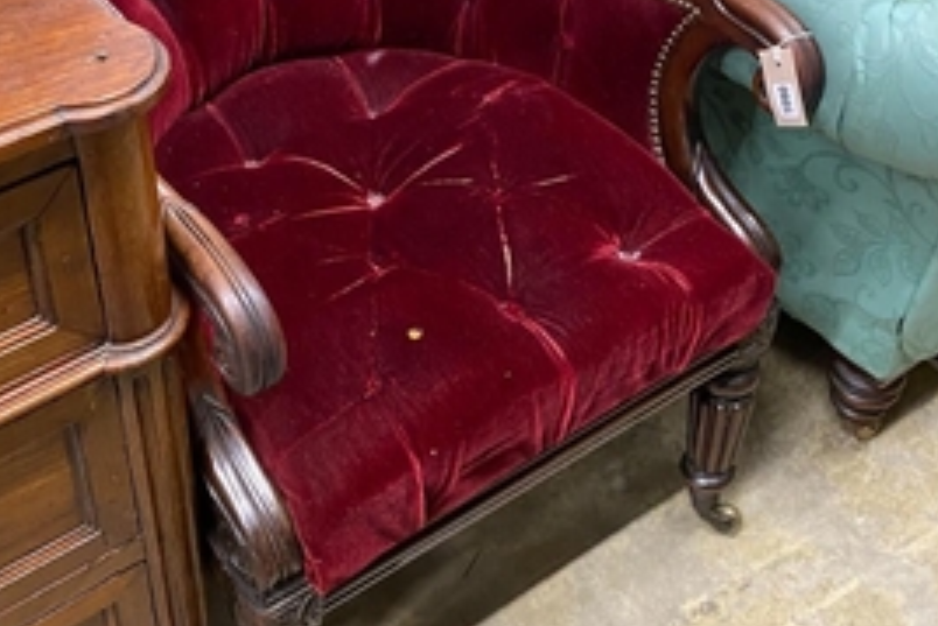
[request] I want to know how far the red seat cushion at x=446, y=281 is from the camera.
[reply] I'd estimate 166.3 centimetres.
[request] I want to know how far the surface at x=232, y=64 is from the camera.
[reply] I'd estimate 185.4 centimetres.
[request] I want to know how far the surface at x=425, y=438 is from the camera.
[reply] I'd estimate 155.7 centimetres.
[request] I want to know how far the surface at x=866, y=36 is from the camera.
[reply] I'd estimate 177.5 centimetres.
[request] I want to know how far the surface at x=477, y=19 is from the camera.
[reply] I'd estimate 193.3 centimetres.
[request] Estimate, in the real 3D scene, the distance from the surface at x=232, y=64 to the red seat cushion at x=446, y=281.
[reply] Somewhere around 34.5 centimetres.
